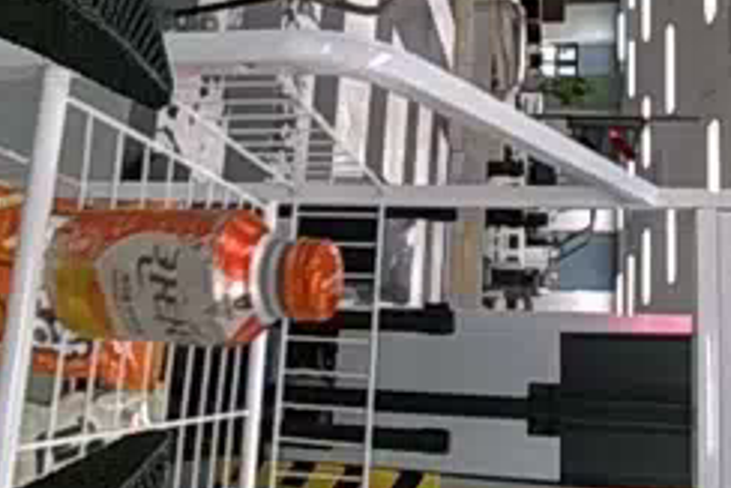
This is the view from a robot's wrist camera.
the orange bottle camera range (centimetres): 28.4
real length of the orange bottle (centimetres): 13.5
the orange bottle est. width (centimetres): 6.0
